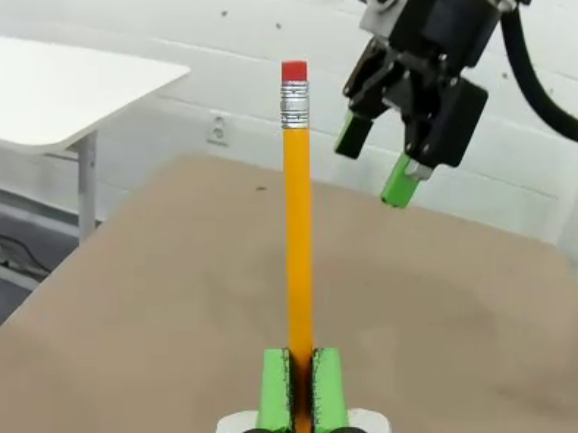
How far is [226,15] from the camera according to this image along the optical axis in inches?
60.56

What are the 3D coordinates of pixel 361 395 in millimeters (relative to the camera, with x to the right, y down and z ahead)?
(59, 145, 412)

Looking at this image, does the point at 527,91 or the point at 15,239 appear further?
the point at 15,239

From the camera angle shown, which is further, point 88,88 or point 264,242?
point 88,88

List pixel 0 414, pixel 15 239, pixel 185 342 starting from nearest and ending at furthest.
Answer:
pixel 0 414 < pixel 185 342 < pixel 15 239

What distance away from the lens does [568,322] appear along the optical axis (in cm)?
55.0

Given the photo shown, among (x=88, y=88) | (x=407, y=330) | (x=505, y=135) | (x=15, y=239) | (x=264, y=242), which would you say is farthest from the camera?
(x=15, y=239)

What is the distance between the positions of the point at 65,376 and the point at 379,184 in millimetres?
1399

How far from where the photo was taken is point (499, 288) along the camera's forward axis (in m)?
0.587

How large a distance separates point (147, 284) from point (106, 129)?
4.819 feet

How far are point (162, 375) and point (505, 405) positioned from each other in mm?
294

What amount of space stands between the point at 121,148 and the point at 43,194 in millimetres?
512

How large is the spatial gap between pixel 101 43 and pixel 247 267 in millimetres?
1415

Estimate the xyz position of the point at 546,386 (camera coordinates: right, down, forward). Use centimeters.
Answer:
(24.6, 16.0, 44.9)

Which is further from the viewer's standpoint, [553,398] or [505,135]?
[505,135]

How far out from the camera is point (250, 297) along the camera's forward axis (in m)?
0.498

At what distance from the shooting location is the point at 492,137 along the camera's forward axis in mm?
1523

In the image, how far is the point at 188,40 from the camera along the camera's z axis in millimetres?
1598

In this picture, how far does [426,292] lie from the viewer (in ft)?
1.820

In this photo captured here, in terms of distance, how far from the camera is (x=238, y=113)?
1.676m

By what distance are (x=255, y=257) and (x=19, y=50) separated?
0.930 meters

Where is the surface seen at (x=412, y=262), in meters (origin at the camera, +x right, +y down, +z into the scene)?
(0.144, 0.052, 0.605)

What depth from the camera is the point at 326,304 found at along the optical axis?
50.9cm
